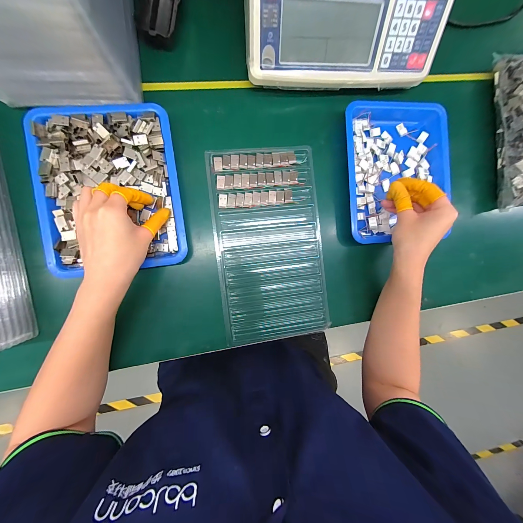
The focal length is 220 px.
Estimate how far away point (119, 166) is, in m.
0.277
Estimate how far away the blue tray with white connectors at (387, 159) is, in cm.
35.3
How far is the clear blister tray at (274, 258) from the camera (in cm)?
33.9
